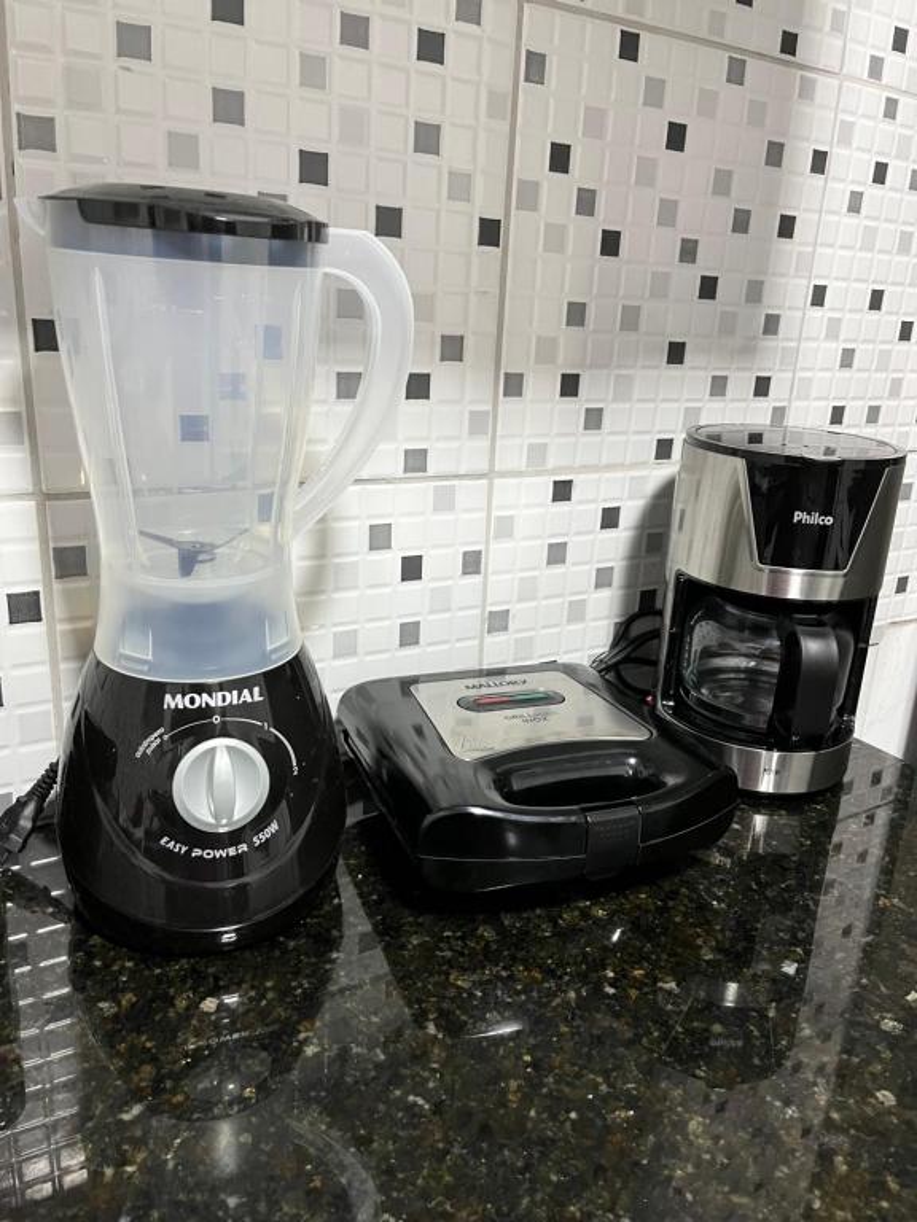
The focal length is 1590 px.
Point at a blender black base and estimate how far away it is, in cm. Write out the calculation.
Location: (169, 826)
Endpoints: (77, 899), (325, 708)
Size in the image = √((325 - 77)² + (899 - 708)²) = 313 px
Real size ≈ 15.1 cm
Distance from the camera = focal length · real size / size in the image = 1590 · 15.1 / 313 = 76.7 cm
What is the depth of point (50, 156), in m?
0.798
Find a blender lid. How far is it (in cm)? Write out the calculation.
Location: (191, 212)
Endpoints: (42, 196), (325, 225)
Size in the image = √((325 - 42)² + (225 - 196)²) = 284 px
Real size ≈ 12.5 cm
Distance from the camera = focal length · real size / size in the image = 1590 · 12.5 / 284 = 70.0 cm
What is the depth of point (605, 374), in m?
1.016
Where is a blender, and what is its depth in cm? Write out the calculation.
Location: (206, 548)
Endpoints: (193, 949), (212, 191)
Size in the image = √((212 - 193)² + (949 - 191)²) = 758 px
Real size ≈ 36.6 cm
Distance from the camera = focal length · real size / size in the image = 1590 · 36.6 / 758 = 76.8 cm
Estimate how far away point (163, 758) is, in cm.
74.9
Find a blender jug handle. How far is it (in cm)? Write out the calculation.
Location: (379, 363)
Endpoints: (303, 529), (382, 245)
Size in the image = √((382 - 303)² + (529 - 245)²) = 295 px
Real size ≈ 14.6 cm
Distance from the camera = focal length · real size / size in the image = 1590 · 14.6 / 295 = 78.7 cm
